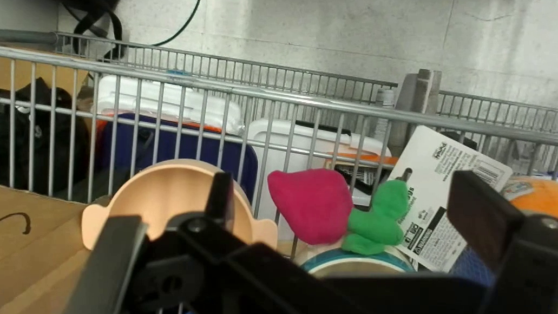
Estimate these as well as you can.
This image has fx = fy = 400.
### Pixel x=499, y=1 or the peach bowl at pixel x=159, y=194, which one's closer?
The peach bowl at pixel x=159, y=194

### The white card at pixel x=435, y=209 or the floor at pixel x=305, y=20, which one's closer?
The white card

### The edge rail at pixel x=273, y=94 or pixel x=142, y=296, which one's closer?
Pixel x=142, y=296

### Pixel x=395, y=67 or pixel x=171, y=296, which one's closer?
Pixel x=171, y=296

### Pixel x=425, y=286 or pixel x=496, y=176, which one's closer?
Pixel x=425, y=286

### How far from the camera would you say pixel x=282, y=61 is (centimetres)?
102.3 centimetres

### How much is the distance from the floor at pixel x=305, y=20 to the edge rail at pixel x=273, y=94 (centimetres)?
72.1 centimetres

